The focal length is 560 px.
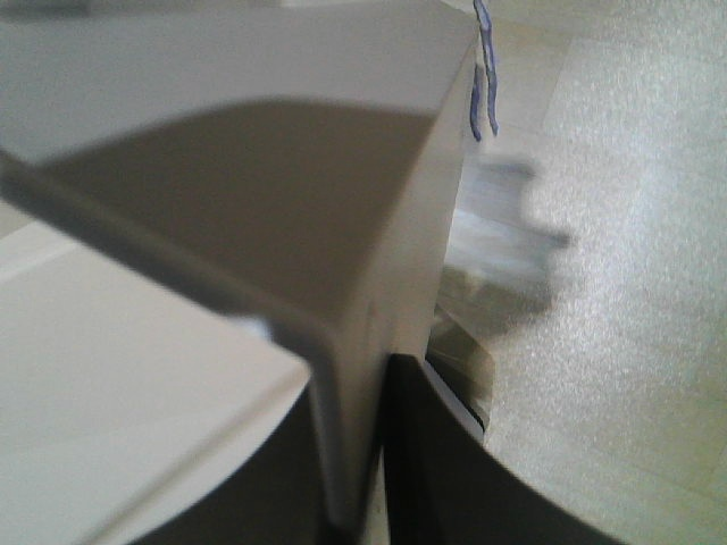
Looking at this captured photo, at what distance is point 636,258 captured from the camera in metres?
0.734

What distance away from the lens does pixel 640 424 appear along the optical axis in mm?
745

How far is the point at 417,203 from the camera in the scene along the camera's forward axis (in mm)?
145

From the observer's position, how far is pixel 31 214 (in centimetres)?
8.7

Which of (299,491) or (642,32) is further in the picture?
(642,32)

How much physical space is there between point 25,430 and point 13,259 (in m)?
0.145

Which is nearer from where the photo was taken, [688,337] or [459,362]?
[688,337]

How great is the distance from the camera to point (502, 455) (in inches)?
32.00

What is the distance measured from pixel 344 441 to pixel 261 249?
33mm

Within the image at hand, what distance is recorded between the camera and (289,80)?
0.516 ft

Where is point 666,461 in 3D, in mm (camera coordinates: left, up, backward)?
(-388, -270, -737)

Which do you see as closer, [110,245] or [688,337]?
[110,245]

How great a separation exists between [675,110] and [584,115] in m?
0.104

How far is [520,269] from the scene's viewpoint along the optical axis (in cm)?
78.6

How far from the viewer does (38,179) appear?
0.091 meters

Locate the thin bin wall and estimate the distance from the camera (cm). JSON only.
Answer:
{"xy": [387, 273], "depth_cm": 11.3}

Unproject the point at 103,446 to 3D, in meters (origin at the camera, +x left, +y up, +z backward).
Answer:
(0.128, -0.094, -0.275)

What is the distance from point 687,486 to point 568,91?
535mm
